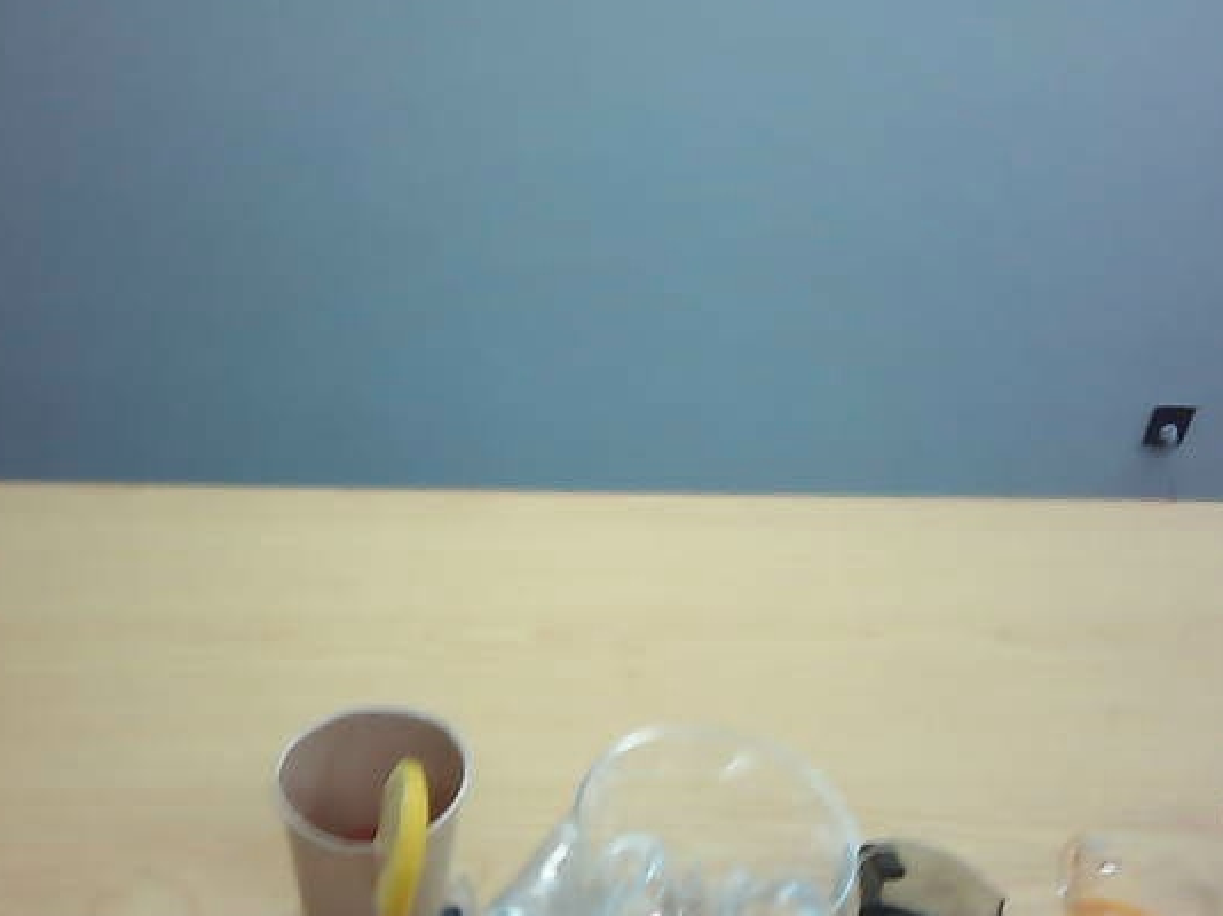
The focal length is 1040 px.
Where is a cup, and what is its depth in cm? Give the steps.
Location: (337, 766)
Opposite edges: (288, 831), (449, 864)
Span in the image = √((449 − 288)² + (864 − 831)²) = 164 px
Physical span ≈ 6.2 cm
Depth = focal length × physical span / span in the image = 1040 × 6.2 / 164 = 39.3 cm
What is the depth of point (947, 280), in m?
1.729
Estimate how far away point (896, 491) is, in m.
1.931
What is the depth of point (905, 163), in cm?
161.0
